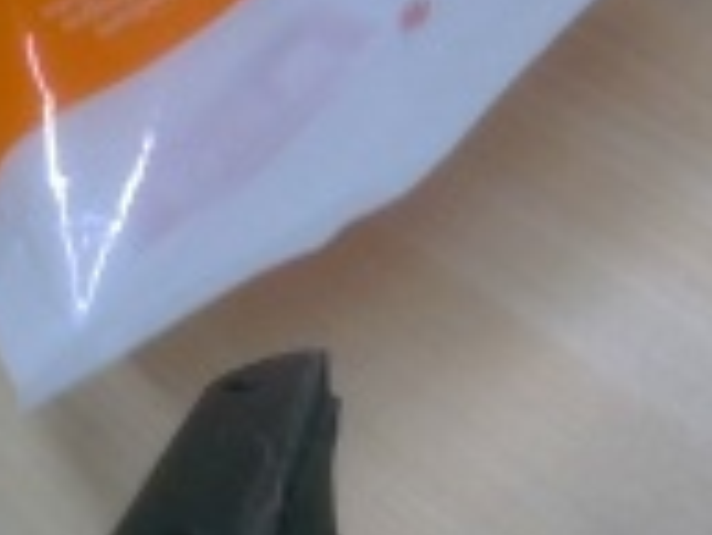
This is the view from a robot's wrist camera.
If I'm looking through this camera, how far away is the spot at (267, 228)?
Answer:
0.171 m
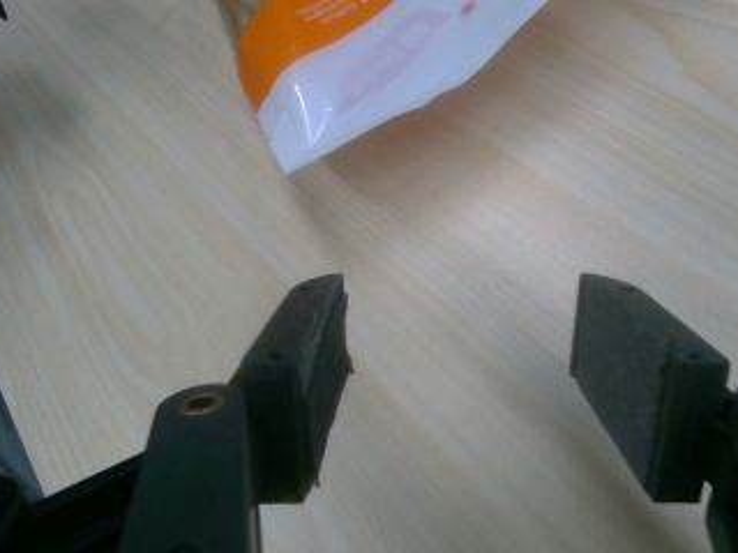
If I'm looking through this camera, how far away is the spot at (28, 42)?
Answer:
0.303 m
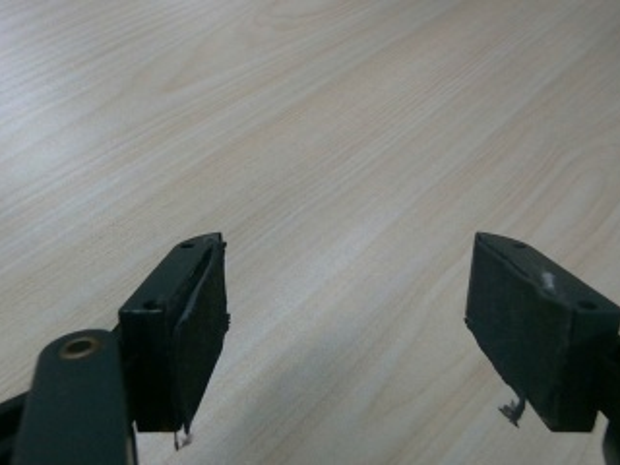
If I'm looking through this camera, how far away is the spot at (68, 371)?
Answer:
0.065 m
